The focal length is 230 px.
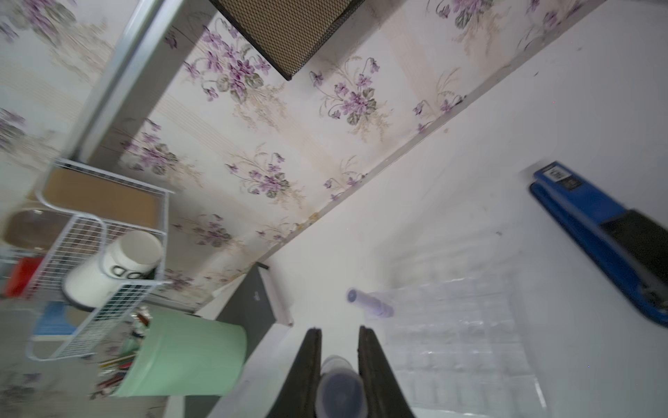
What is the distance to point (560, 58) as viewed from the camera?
1.114 ft

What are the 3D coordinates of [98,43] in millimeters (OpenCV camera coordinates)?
(-322, -206, 315)

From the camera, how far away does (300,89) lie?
0.400m

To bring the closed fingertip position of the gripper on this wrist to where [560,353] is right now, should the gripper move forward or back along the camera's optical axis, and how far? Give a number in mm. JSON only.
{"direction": "forward", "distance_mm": 116}

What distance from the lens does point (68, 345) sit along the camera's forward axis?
0.414 m

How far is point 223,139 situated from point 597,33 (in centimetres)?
59.1

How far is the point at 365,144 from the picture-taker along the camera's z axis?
1.579 ft

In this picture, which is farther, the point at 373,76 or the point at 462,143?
the point at 373,76

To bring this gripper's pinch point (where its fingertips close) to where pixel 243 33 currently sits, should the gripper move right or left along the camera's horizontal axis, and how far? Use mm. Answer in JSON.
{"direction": "left", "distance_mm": 101}

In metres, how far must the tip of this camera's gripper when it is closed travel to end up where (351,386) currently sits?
0.027

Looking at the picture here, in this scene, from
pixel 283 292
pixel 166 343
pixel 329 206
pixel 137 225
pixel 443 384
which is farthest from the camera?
pixel 329 206

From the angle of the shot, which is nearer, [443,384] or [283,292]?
[443,384]

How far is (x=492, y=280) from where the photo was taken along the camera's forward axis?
26.8 centimetres

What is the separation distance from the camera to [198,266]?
642 millimetres

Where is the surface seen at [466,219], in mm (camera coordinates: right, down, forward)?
(177, 15, 319)

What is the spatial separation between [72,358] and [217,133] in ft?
1.996

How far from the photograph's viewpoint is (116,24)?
306 mm

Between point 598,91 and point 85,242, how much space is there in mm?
752

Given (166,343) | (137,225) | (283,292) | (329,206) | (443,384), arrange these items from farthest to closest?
(329,206) > (283,292) > (137,225) > (166,343) > (443,384)

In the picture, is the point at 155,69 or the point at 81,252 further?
the point at 81,252

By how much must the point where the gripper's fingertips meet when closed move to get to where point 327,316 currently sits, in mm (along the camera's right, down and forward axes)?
(-15, 119, 295)

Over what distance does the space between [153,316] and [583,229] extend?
53.9 cm

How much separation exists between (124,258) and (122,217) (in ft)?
0.217

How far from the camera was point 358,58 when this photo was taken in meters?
0.384

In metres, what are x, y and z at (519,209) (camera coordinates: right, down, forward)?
(0.223, 0.002, 0.285)

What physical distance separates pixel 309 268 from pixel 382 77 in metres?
0.357

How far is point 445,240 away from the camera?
324 mm
